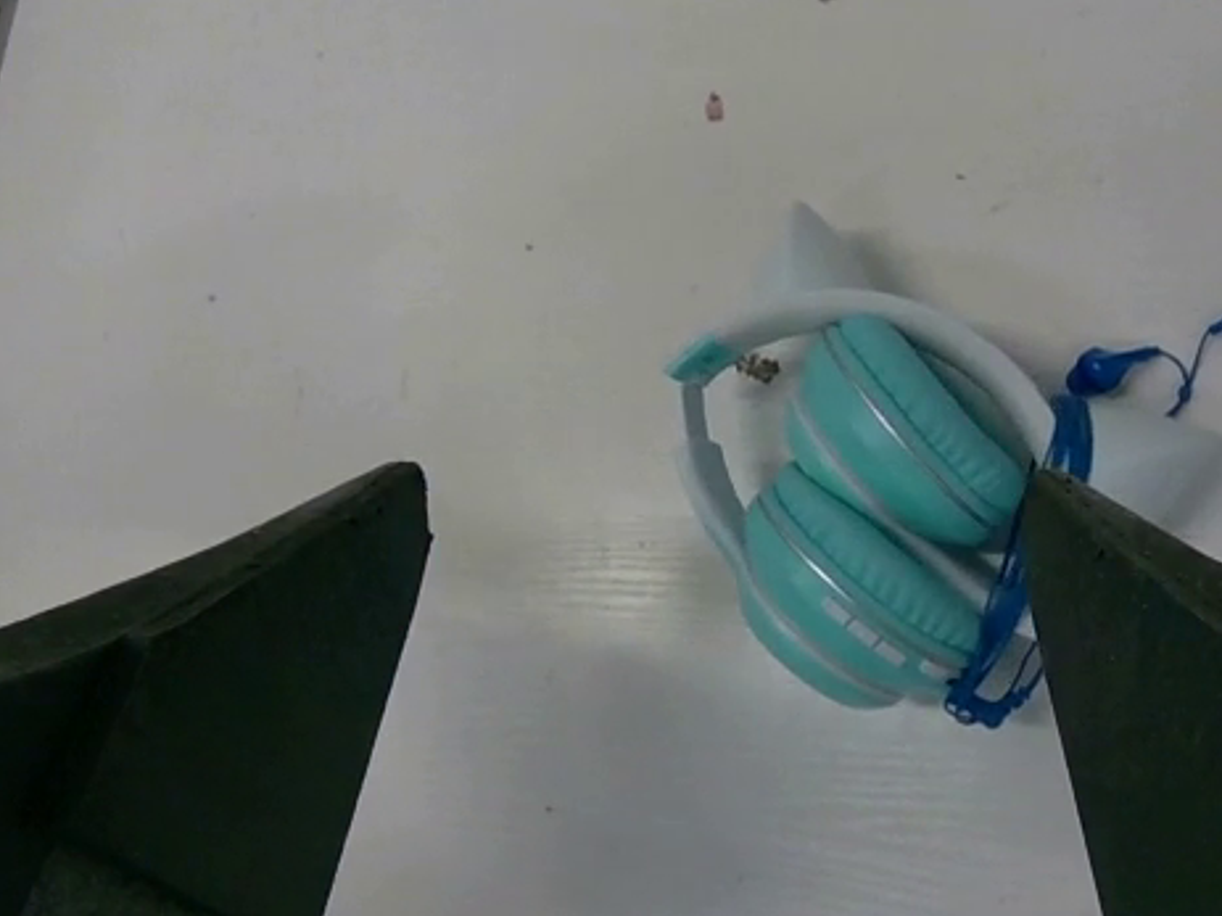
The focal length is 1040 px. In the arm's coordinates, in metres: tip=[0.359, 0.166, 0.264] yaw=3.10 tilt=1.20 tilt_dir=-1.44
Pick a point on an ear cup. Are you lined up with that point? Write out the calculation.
Ear cup: pixel (898, 431)
Spot straight below the gripper: (987, 590)
Offset right in the picture ≈ -0.020 m
Offset up in the picture ≈ 0.046 m
Picture right, in the arm's axes = (cos(yaw), sin(yaw)) = (cos(3.10), sin(3.10)) = (-0.999, 0.042)
Picture up, in the arm's axes = (-sin(yaw), cos(yaw)) = (-0.042, -0.999)
Move = offset right · picture right + offset up · picture up = -0.020 · (-0.999, 0.042) + 0.046 · (-0.042, -0.999) = (0.018, -0.047) m
Goal = tip + move = (0.359, 0.166) + (0.018, -0.047) = (0.377, 0.119) m
Length of the move = √(0.018² + (-0.047)²) = 0.050 m
Lined up (within 0.02 m)? 0.050 ≥ 0.02, so no
